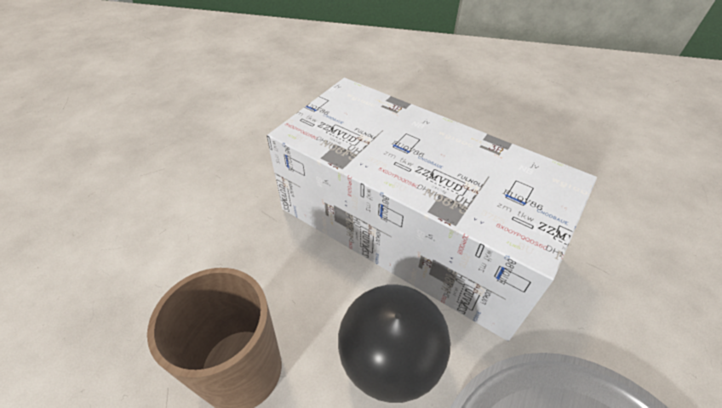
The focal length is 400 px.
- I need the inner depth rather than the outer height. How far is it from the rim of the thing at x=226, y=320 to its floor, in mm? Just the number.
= 71
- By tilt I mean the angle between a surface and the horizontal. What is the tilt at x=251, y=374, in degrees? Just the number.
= 88
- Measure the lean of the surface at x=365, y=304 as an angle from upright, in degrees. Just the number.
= 52
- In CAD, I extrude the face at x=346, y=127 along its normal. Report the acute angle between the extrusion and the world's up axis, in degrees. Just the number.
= 0
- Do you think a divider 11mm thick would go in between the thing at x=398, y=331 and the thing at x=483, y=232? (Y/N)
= Y
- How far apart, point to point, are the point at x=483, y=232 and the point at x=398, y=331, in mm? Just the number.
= 74
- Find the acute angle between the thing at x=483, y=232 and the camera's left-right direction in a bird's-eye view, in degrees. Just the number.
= 35
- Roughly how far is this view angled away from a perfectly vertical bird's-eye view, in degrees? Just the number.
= 41
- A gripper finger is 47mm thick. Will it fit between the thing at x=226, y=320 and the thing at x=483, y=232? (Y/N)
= Y
